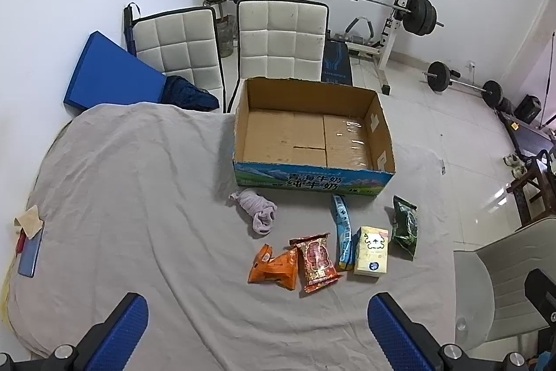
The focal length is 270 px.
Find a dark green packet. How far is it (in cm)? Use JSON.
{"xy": [406, 227], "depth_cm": 51.5}
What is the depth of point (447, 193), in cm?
136.6
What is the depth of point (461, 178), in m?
1.415
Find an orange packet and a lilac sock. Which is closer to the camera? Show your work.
Orange packet: at (272, 265), depth: about 47.0 cm
Lilac sock: at (257, 209), depth: about 53.5 cm
Comparison: 47.0 < 53.5
Closer: orange packet
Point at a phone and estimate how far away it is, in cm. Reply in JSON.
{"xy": [30, 248], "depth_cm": 49.6}
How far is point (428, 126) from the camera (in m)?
1.594
